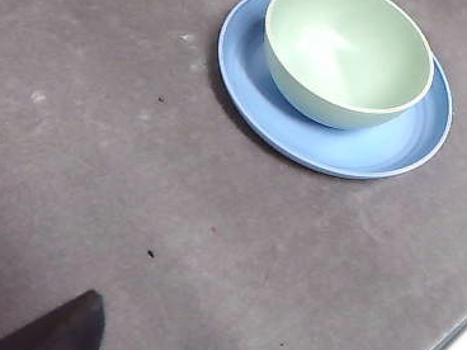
(1) Would the bowl seen at (350, 62) need to be nudged right or left to be horizontally centred in the image? Return JSON.
Solution: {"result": "left"}
(2) if the gripper shifts left, is it moving toward the plate seen at (390, 149)? Return JSON.
Solution: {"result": false}
(3) Please state whether the plate seen at (390, 149) is down or up from the bowl seen at (350, 62) in the image frame. Return JSON.
Solution: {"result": "down"}
